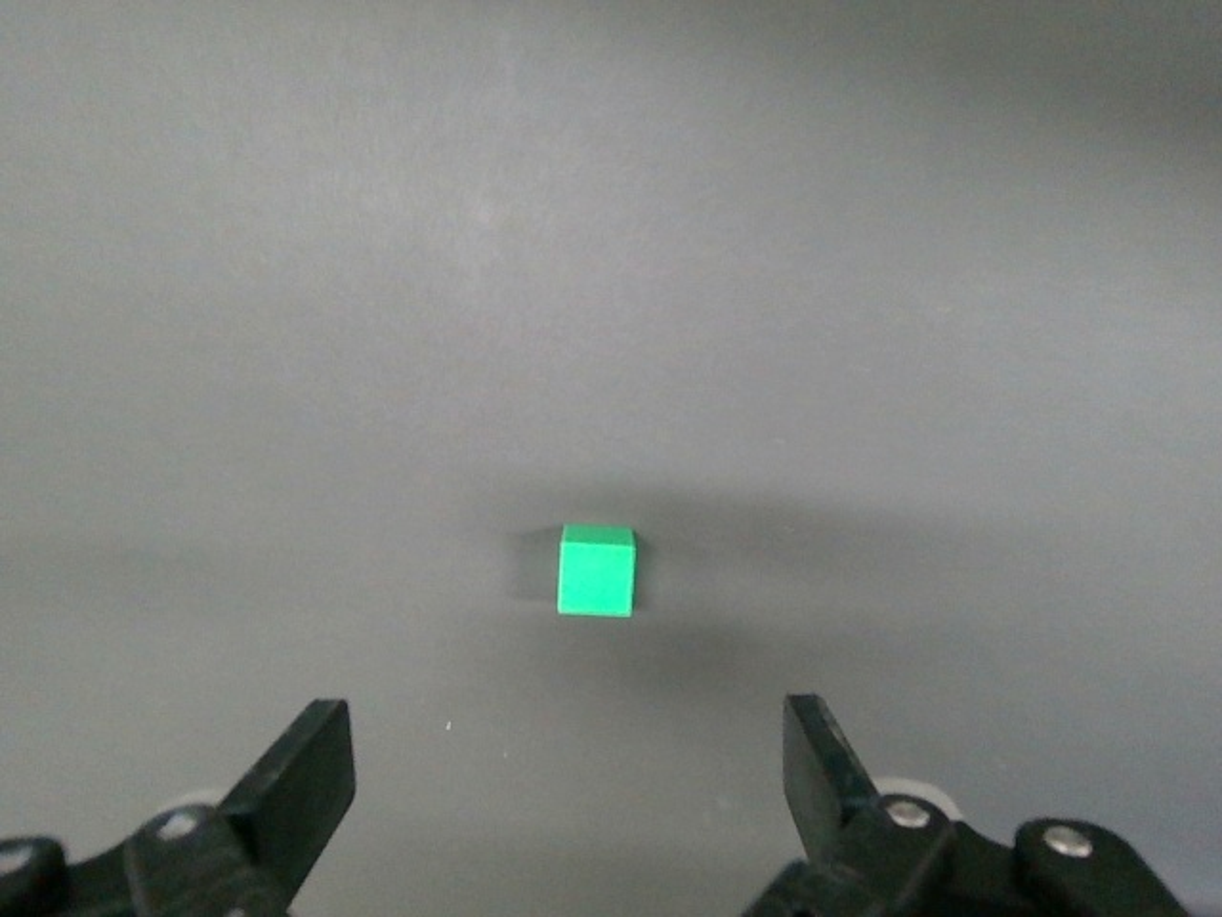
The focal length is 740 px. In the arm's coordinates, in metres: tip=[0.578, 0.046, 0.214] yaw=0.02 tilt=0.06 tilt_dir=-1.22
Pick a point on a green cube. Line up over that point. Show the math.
Green cube: at (596, 553)
Where the gripper would land: (587, 542)
Gap right in the picture ≈ 0.004 m
Gap up in the picture ≈ -0.005 m
Picture right, in the arm's axes = (cos(yaw), sin(yaw)) = (cos(0.02), sin(0.02)) = (1.000, 0.020)
Picture up, in the arm's axes = (-sin(yaw), cos(yaw)) = (-0.020, 1.000)
Move = gap right × picture right + gap up × picture up = 0.004 × (1.000, 0.020) + (-0.005) × (-0.020, 1.000) = (0.004, -0.005) m
Target = tip + move = (0.578, 0.046) + (0.004, -0.005) = (0.582, 0.041) m
Distance to move = √(0.004² + (-0.005)²) = 0.006 m
Lined up before moving (within 0.02 m)? 0.006 < 0.02, so yes
